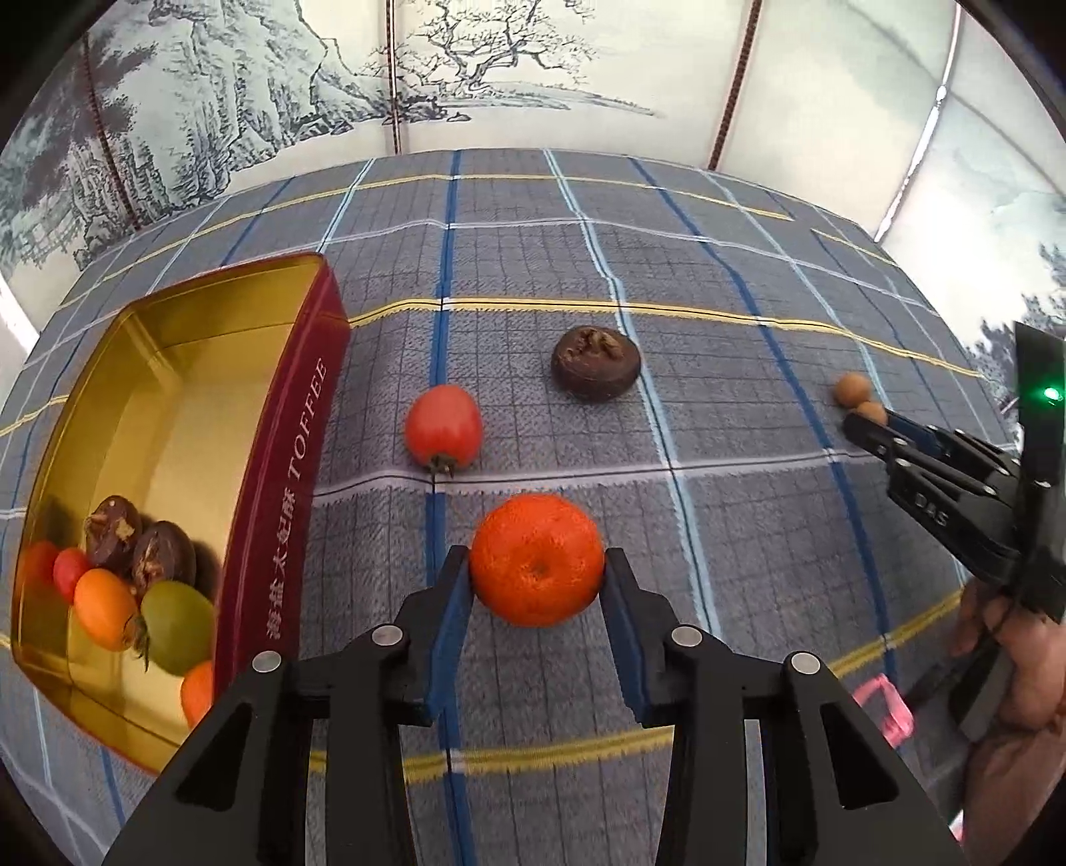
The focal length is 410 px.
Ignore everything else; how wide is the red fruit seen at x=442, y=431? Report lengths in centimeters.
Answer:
3.1 centimeters.
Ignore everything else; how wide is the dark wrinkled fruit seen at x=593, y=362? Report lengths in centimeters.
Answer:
4.0 centimeters.
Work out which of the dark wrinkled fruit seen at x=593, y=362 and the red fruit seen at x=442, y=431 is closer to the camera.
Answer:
The red fruit.
